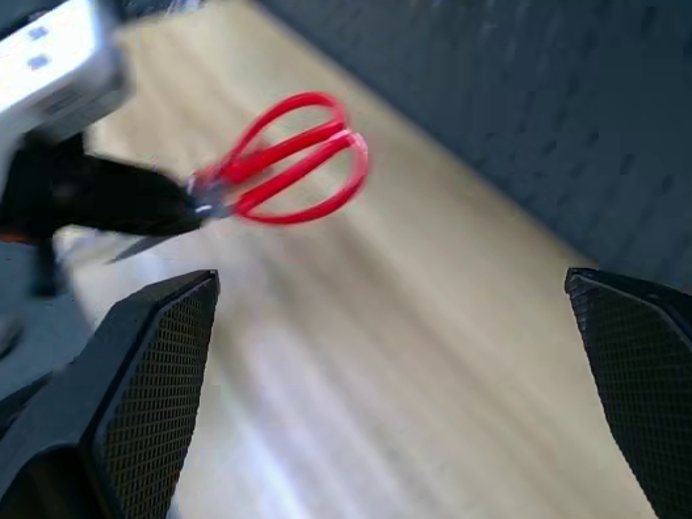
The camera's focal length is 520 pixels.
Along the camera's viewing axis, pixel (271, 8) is 58.7cm out.
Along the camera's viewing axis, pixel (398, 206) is 40.0cm out.
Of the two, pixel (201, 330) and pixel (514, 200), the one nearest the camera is pixel (201, 330).
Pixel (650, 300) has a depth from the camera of 7.8cm.
